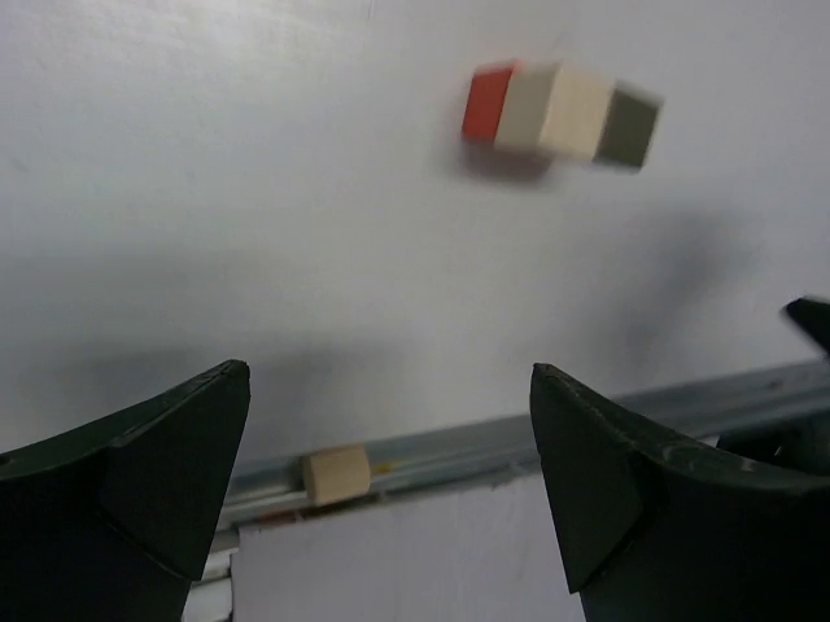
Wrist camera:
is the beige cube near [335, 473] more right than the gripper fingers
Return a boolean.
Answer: false
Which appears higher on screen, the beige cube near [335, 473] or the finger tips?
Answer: the finger tips
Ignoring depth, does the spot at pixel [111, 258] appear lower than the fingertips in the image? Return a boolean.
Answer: false
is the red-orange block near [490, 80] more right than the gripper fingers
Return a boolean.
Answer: true
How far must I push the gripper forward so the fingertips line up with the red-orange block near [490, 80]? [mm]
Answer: around 136 mm
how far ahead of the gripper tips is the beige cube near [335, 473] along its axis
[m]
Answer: around 0.019 m
